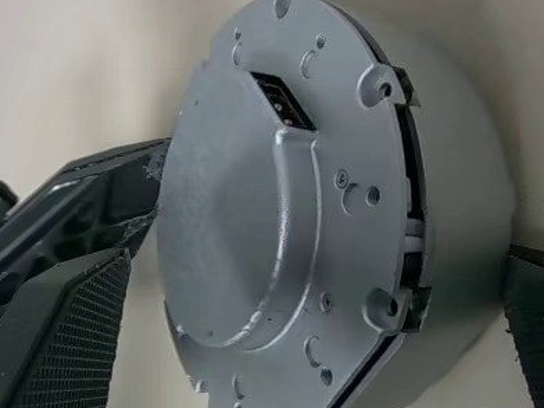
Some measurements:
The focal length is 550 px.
Between pixel (175, 239) and pixel (430, 279), which is further from where the shot was taken?
=> pixel (175, 239)
Between pixel (297, 326) and pixel (224, 364), which is further from where the shot was taken?
=> pixel (224, 364)
Between pixel (6, 231) and the shiny grey metal disc lid at (276, 219), which is further from where the shot was taken?
=> pixel (6, 231)
